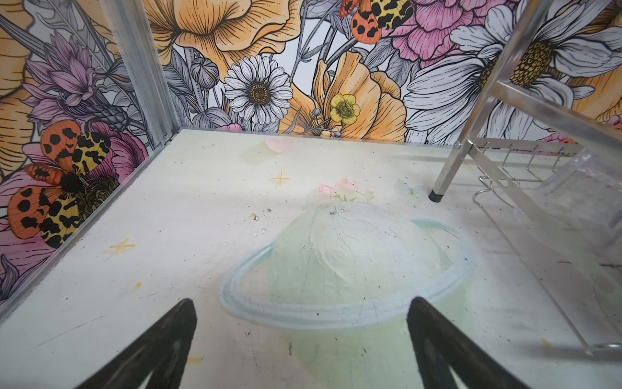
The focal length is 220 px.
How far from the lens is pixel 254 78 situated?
1.324ft

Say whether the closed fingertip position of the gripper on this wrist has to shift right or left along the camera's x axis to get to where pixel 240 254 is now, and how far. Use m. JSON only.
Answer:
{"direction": "left", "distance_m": 0.065}

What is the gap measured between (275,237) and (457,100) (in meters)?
0.417

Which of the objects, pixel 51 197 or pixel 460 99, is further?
pixel 460 99

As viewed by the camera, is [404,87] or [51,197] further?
[404,87]

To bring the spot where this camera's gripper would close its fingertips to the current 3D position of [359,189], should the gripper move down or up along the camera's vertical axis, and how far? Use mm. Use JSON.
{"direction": "up", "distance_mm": 48}

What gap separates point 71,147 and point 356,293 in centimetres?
38.3

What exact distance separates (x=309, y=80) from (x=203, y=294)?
35.7cm

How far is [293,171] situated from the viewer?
341mm

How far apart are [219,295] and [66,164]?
264mm

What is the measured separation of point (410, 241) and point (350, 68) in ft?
0.955

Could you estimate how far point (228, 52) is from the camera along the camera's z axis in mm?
381

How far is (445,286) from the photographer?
218 mm

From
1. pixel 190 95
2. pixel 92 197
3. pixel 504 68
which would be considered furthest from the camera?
pixel 190 95

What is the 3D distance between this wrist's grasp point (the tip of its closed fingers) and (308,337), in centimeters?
10.6

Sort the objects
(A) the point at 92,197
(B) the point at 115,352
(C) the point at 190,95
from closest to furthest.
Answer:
(B) the point at 115,352 < (A) the point at 92,197 < (C) the point at 190,95

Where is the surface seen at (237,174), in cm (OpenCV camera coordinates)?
(-9.9, -1.7, 32.7)

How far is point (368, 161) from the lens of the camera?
0.376 metres

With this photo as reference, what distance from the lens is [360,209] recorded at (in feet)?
0.949

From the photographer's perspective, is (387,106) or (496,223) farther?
(387,106)

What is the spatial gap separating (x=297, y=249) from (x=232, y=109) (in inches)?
12.70

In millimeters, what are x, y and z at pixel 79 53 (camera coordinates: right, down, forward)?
(-291, -163, 283)

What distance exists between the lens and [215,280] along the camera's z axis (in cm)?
20.8

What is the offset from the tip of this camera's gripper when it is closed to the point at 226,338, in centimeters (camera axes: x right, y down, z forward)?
(-6.0, 6.2, 8.0)

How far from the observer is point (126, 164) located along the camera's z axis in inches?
14.67

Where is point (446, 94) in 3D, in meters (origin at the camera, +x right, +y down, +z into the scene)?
(0.267, -0.161, 0.405)

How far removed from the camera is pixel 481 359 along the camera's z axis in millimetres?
62
